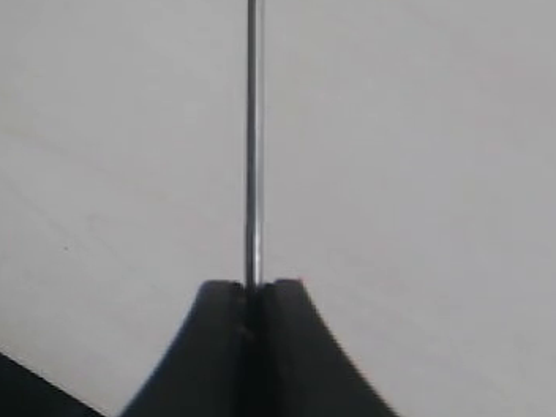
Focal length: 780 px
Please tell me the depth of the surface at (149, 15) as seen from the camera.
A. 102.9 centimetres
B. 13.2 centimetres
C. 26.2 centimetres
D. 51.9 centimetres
C
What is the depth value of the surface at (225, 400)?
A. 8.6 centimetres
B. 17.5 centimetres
A
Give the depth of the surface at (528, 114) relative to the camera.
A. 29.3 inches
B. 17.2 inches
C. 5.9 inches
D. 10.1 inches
D
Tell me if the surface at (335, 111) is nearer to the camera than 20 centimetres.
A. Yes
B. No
B
